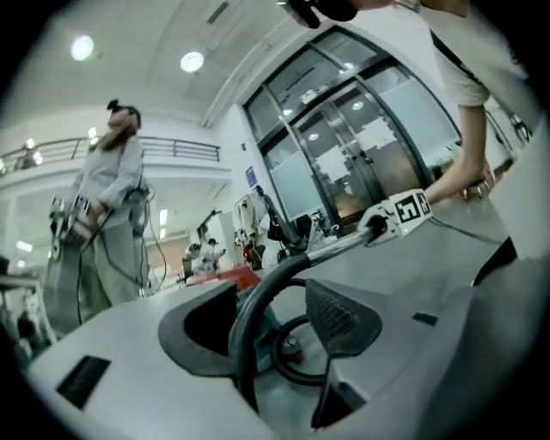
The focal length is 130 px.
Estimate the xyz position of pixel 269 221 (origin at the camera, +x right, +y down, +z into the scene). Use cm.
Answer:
(-8.9, 5.2, 238.8)

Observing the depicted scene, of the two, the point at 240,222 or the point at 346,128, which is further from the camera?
the point at 240,222

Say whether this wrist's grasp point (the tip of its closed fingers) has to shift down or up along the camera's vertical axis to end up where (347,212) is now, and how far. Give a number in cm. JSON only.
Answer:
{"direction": "up", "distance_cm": 15.3}

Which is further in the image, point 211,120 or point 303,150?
point 211,120

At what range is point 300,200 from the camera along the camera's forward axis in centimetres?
267.0

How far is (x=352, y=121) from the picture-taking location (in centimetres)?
172.8

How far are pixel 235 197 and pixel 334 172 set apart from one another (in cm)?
253.0

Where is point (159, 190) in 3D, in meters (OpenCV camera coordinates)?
(-2.839, -0.697, 2.572)

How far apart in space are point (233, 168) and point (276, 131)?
1.531 m

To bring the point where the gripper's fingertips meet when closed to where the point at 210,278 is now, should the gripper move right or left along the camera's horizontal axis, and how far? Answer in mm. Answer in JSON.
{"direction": "left", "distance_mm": 228}

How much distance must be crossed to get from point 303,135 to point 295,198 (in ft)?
4.388

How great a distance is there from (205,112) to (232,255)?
465.4 centimetres

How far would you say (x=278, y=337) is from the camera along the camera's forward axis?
1.229 feet

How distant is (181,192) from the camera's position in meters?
3.254

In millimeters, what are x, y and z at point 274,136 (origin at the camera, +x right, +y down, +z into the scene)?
(8, -1903, 2716)

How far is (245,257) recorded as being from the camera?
9.491 feet

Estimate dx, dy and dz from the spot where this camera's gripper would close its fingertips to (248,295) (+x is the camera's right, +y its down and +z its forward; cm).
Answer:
(-9.3, 20.5, 28.6)

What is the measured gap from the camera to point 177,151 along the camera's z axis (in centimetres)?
271.2

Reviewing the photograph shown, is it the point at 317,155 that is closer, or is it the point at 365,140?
the point at 365,140

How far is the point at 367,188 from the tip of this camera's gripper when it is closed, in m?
2.319

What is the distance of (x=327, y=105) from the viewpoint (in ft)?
6.242

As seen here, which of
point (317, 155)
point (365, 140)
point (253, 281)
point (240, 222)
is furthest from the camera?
point (240, 222)

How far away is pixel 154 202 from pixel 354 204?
4.756 metres

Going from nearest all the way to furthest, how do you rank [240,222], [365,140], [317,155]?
[365,140] < [317,155] < [240,222]

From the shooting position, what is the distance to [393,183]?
1.550 metres

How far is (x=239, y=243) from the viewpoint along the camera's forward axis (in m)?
2.916

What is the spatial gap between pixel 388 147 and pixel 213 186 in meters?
4.369
